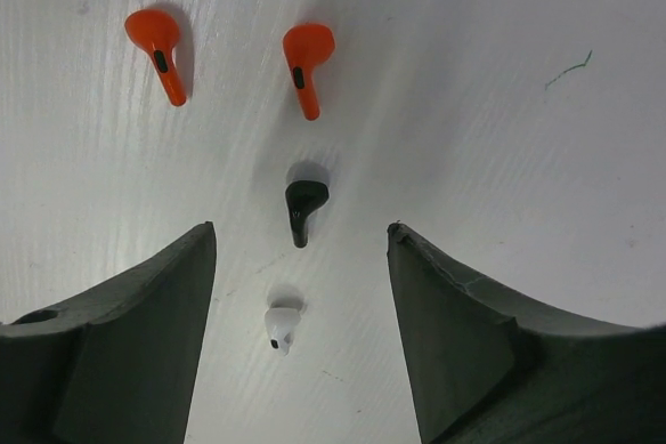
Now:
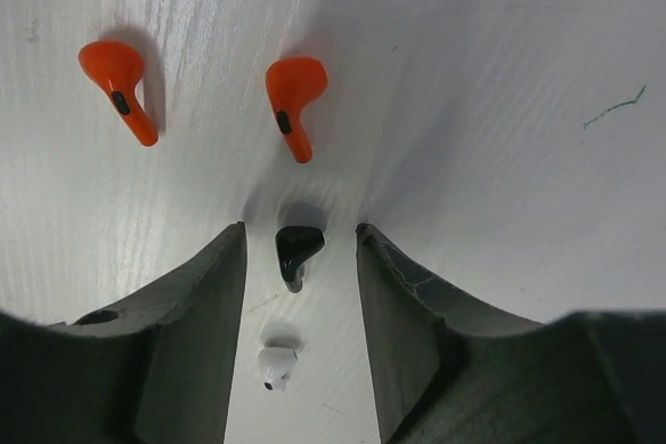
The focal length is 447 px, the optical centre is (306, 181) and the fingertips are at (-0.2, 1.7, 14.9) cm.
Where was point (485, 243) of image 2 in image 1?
[468, 197]
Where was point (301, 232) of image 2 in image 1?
[308, 185]
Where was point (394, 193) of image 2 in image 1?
[389, 149]
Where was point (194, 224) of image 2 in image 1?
[212, 183]
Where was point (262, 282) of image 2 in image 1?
[270, 242]
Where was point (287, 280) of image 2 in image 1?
[296, 230]
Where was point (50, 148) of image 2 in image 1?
[87, 113]
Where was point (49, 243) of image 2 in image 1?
[76, 206]
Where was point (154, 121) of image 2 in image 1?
[184, 84]
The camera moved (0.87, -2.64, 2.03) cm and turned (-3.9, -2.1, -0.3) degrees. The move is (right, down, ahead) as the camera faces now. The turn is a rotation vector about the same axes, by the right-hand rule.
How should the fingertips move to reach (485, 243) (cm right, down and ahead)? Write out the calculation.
Match in image 1: (468, 197)
Lens distortion: small
Corrected for the turn = (468, 197) rotated by (3.9, 2.1, 0.3) degrees = (487, 167)
Parallax in y = 167 − 243 = -76 px
Pixels from centre = 167 − 181 = -14 px
Depth = (focal length × move down − pixels from centre × move ahead) / parallax = (447 × (-2.64) − (-14) × 2.03) / (-76) = (-1180.08 − (-28.42)) / (-76) = -1151.66 / (-76) = 15.2 cm
Right of the camera = (x − centre x) × depth / focal length = (485 − 306) × 15.2 / 447 = 6.1 cm
Down from the camera = (y − centre y) × depth / focal length = (243 − 181) × 15.2 / 447 = 2.1 cm
Offset = (right, down, depth) − fingertips = (6.1, 2.1, 15.2) − (-0.2, 1.7, 14.9) = (6.3, 0.4, 0.3) cm
If I closed now, would that point be between the fingertips? no
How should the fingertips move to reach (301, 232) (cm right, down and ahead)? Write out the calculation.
Match in image 1: (308, 185)
Lens distortion: small
Corrected for the turn = (308, 185) rotated by (3.9, 2.1, 0.3) degrees = (324, 155)
Parallax in y = 155 − 232 = -77 px
Pixels from centre = 155 − 181 = -26 px
Depth = (focal length × move down − pixels from centre × move ahead) / parallax = (447 × (-2.64) − (-26) × 2.03) / (-77) = (-1180.08 − (-52.78)) / (-77) = -1127.3 / (-77) = 14.6 cm
Right of the camera = (x − centre x) × depth / focal length = (301 − 306) × 14.6 / 447 = -0.2 cm
Down from the camera = (y − centre y) × depth / focal length = (232 − 181) × 14.6 / 447 = 1.7 cm
Offset = (right, down, depth) − fingertips = (-0.2, 1.7, 14.6) − (-0.2, 1.7, 14.9) = (0.0, 0.0, -0.3) cm
If I closed now, would that point be between the fingertips? yes
